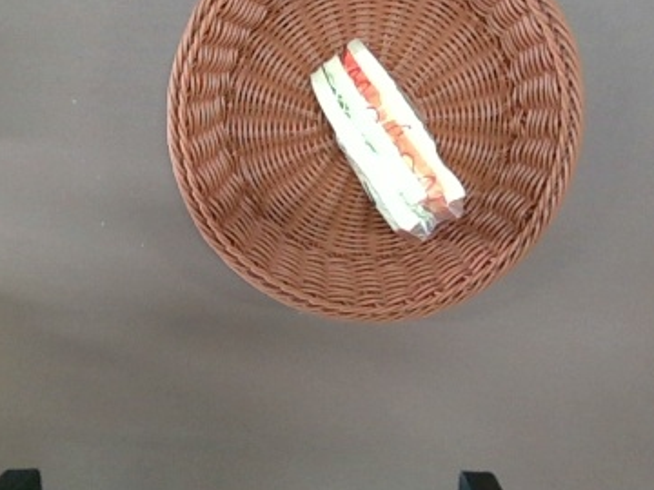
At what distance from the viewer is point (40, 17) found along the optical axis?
1.759ft

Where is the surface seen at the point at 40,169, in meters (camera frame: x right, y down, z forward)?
(-0.232, -0.061, 0.566)

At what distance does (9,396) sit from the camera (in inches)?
24.29

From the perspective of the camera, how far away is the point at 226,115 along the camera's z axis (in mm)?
539

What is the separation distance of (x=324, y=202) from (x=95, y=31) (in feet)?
0.721

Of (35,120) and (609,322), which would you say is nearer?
(35,120)

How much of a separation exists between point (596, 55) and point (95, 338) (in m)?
0.467

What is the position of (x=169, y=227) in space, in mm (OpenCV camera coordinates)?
(-129, -14, 577)

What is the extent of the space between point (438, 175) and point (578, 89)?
131 millimetres

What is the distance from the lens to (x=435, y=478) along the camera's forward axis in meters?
0.634

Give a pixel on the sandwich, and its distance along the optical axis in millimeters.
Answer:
(387, 140), 464 millimeters

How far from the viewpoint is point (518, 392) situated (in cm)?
61.2

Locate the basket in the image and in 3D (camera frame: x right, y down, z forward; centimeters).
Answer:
(251, 175), at (-5.9, -5.4, 55.2)

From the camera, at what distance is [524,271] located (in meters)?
0.584

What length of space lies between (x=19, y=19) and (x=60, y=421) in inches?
13.57

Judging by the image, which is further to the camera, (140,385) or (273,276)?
(140,385)

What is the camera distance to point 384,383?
0.611m

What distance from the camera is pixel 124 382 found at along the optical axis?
2.009ft

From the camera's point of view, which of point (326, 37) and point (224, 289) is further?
point (224, 289)
